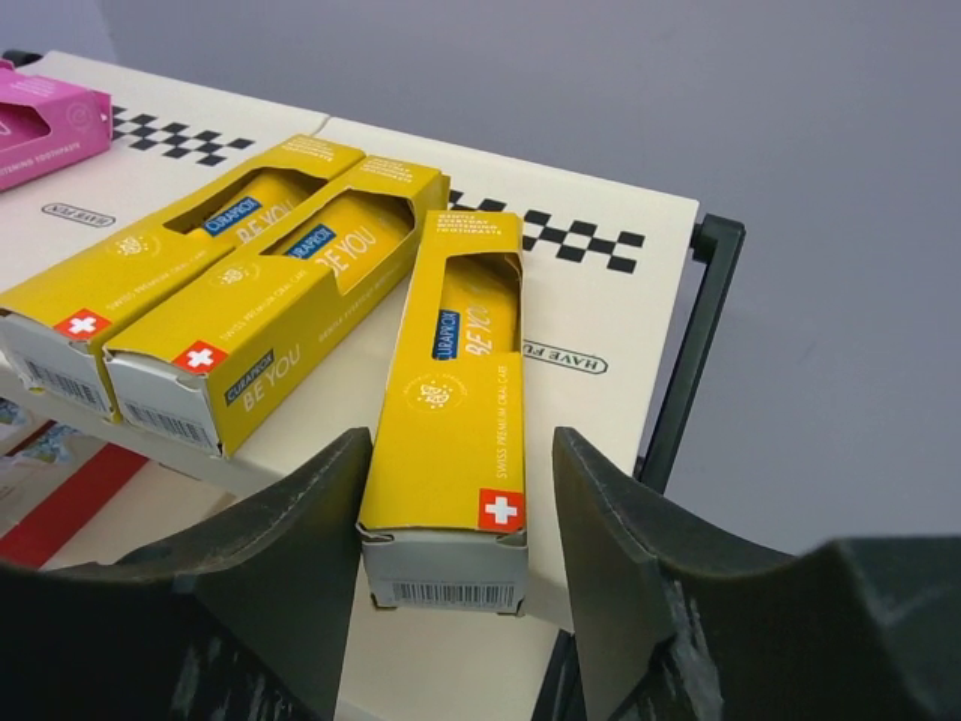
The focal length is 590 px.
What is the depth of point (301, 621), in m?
0.092
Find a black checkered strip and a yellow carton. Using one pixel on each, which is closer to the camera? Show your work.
Black checkered strip: pixel (575, 239), depth ≈ 28.8 cm
Yellow carton: pixel (442, 526), depth ≈ 12.5 cm
Comparison: 12.5 < 28.8
Closer: yellow carton
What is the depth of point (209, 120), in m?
0.358
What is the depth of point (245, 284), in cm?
17.9
